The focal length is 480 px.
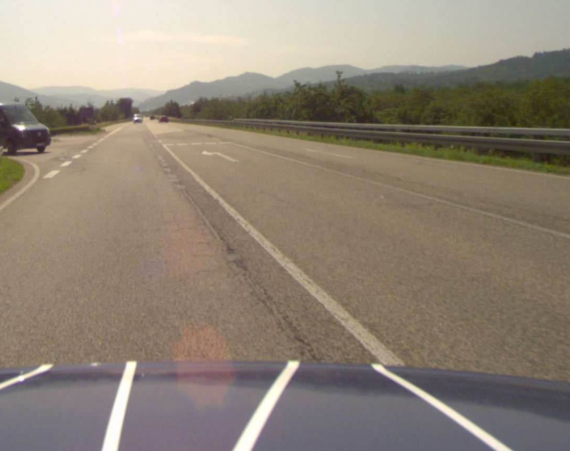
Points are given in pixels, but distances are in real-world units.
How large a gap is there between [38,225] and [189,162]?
28.5 ft

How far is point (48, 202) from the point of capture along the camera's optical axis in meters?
8.80

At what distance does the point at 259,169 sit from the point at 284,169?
683mm

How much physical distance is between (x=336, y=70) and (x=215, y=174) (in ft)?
105

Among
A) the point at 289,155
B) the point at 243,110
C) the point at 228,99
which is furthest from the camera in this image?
the point at 228,99

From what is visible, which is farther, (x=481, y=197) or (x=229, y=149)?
(x=229, y=149)

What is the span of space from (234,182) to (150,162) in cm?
571

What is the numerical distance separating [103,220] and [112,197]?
2.12 meters

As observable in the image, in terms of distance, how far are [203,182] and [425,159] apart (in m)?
8.19

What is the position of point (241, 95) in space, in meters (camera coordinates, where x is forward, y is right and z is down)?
(77.72, -6.75, -20.61)

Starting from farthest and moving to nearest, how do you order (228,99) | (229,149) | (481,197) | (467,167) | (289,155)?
1. (228,99)
2. (229,149)
3. (289,155)
4. (467,167)
5. (481,197)

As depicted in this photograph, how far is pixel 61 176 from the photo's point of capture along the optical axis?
41.3 ft

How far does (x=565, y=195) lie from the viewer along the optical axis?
10.3 m

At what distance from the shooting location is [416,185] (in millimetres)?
11145

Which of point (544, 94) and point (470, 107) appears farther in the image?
point (470, 107)

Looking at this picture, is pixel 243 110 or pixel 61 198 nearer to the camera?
pixel 61 198

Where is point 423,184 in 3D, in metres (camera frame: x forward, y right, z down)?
(11.30, 2.68, -0.92)

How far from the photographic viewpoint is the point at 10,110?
19673 mm

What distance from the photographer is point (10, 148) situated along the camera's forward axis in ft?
63.9

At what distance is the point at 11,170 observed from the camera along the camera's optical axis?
12.8 m

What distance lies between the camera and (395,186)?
1094 cm

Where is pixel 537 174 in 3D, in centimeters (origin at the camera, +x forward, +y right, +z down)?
(1330, 544, -133)

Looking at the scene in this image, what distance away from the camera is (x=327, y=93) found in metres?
42.1
